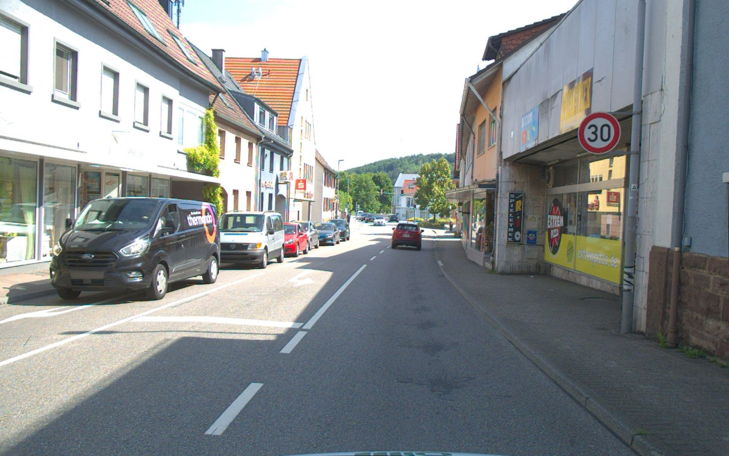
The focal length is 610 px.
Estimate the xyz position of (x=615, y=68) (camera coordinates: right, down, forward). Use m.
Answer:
(4.35, -2.64, 10.88)

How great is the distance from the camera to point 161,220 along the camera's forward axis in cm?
1388

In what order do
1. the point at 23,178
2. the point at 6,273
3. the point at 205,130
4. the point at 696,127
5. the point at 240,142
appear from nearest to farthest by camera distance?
the point at 696,127 → the point at 6,273 → the point at 23,178 → the point at 205,130 → the point at 240,142

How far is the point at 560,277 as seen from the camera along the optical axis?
18013 millimetres

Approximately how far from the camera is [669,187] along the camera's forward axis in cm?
859

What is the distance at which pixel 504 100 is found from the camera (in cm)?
2066

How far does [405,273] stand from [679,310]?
12.9 meters

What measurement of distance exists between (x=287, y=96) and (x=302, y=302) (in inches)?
1553

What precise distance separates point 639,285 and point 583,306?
2546 mm

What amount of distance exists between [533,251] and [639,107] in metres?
11.4

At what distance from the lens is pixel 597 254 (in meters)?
15.8

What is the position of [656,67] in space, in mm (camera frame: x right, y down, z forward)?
(4218, -2199, 9053)

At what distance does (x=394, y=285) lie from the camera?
1649 cm

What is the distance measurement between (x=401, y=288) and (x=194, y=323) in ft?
25.4

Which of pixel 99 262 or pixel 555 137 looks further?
pixel 555 137

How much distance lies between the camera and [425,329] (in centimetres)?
951

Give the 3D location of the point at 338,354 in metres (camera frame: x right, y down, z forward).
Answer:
(-0.38, 1.50, 7.43)

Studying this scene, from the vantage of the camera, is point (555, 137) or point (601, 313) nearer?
point (601, 313)

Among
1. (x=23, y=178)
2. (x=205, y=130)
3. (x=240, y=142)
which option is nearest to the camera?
(x=23, y=178)

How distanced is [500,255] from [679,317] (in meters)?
12.4

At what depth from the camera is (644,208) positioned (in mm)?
9248

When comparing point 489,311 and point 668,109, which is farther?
point 489,311

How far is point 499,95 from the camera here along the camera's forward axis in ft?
77.8
